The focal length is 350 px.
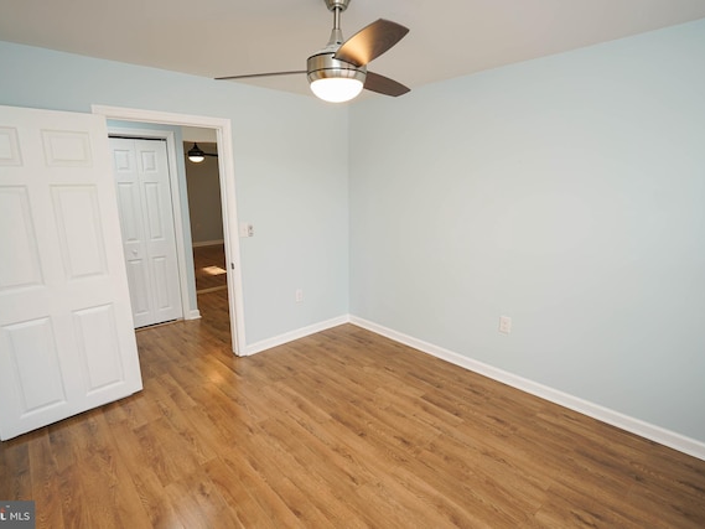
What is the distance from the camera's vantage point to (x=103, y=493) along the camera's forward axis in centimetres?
183

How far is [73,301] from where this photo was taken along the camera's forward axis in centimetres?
234

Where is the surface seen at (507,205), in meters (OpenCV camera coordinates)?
(1.18, -0.45, 2.72)

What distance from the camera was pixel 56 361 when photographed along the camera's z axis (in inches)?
91.0

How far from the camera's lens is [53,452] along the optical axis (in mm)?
2111

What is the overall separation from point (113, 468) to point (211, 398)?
30.0 inches

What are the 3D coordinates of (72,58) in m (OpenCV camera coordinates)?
(-1.79, -1.31, 2.23)

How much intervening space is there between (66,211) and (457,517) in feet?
9.44

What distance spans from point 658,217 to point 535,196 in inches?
27.3

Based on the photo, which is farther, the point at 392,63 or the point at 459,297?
the point at 459,297

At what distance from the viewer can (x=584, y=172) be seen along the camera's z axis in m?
2.34

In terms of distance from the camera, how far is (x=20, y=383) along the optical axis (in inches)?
86.0

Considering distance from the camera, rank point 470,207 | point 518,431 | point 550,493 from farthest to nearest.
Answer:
point 470,207 > point 518,431 > point 550,493

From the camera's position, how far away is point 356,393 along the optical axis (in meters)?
2.78

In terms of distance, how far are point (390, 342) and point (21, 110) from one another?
3342mm

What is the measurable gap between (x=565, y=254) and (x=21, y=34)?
3574mm

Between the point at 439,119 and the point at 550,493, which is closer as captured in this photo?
the point at 550,493

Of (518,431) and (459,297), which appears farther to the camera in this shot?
(459,297)

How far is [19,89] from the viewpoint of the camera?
2.09 metres

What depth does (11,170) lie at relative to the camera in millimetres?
2024

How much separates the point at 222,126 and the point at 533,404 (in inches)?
129

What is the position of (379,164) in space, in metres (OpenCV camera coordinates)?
(0.27, -1.01, 3.58)

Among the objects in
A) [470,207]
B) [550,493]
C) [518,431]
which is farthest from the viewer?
[470,207]
